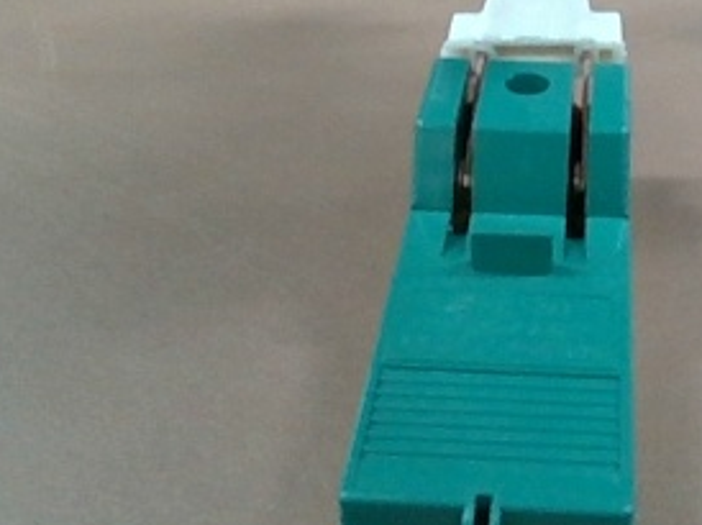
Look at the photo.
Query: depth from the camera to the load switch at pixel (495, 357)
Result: 16.3 cm
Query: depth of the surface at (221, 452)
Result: 19.5 cm
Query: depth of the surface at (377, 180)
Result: 26.1 cm
